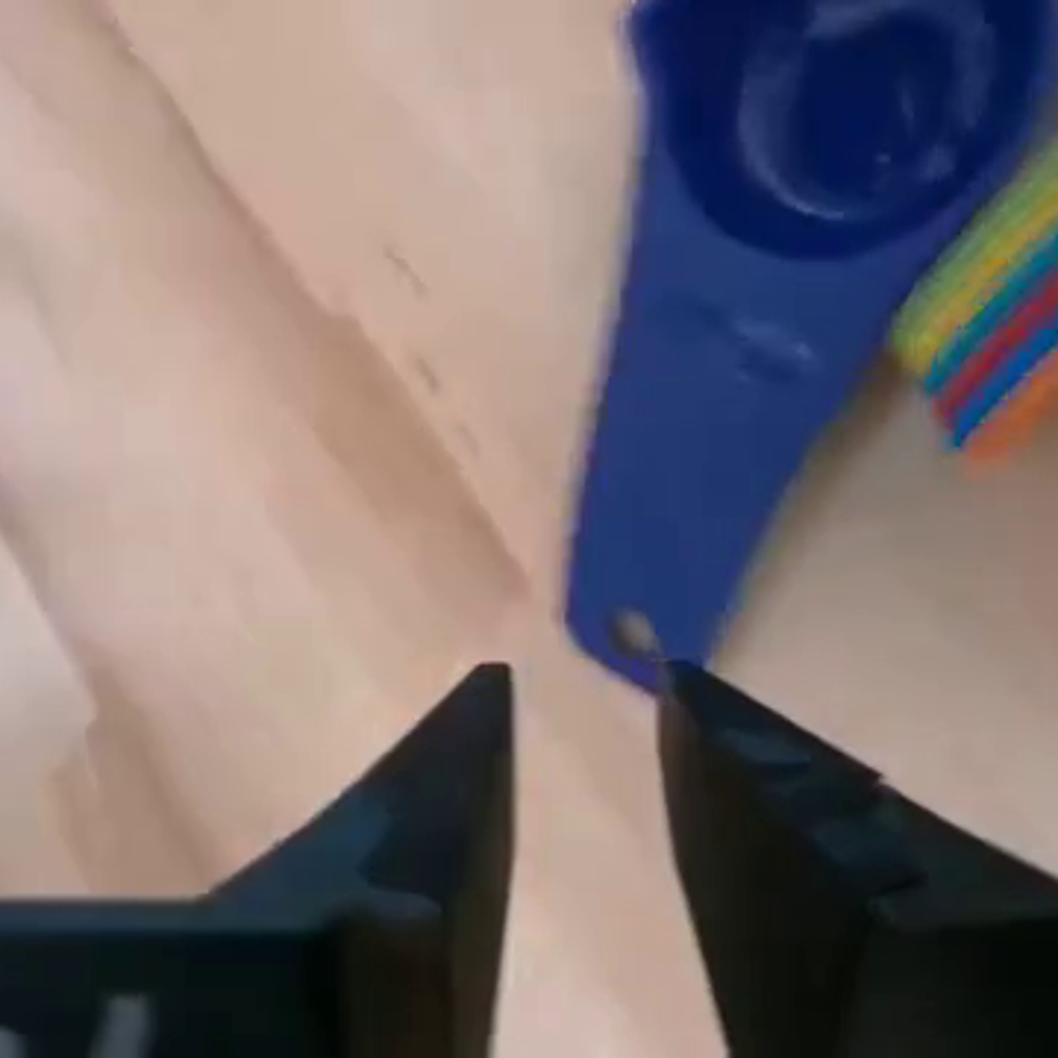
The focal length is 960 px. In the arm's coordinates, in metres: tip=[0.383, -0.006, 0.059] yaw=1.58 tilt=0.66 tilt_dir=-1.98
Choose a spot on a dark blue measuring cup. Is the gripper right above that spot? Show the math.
Dark blue measuring cup: pixel (844, 113)
Where the gripper would land: (783, 617)
Offset right in the picture ≈ 0.010 m
Offset up in the picture ≈ 0.076 m
Picture right, in the arm's axes = (cos(yaw), sin(yaw)) = (cos(1.58), sin(1.58)) = (-0.009, 1.000)
Picture up, in the arm's axes = (-sin(yaw), cos(yaw)) = (-1.000, -0.009)
Move = offset right × picture right + offset up × picture up = 0.010 × (-0.009, 1.000) + 0.076 × (-1.000, -0.009) = (-0.076, 0.009) m
Target = tip + move = (0.383, -0.006) + (-0.076, 0.009) = (0.307, 0.003) m
Length of the move = √((-0.076)² + 0.009²) = 0.077 m
Lined up (within 0.02 m)? 0.077 ≥ 0.02, so no
